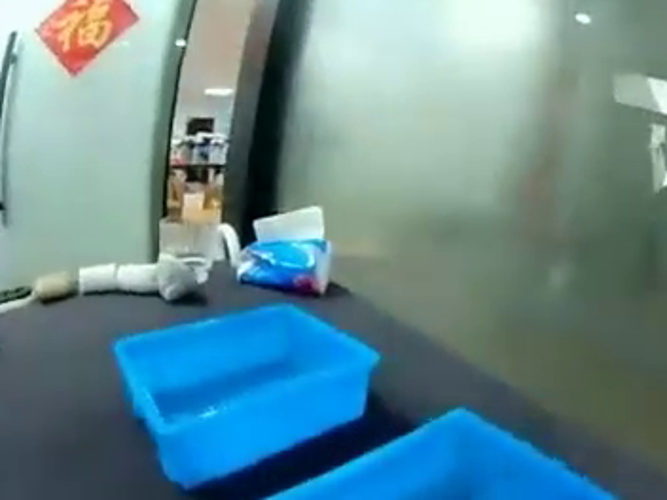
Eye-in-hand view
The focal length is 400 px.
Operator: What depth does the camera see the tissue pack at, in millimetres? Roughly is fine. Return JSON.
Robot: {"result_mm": 529}
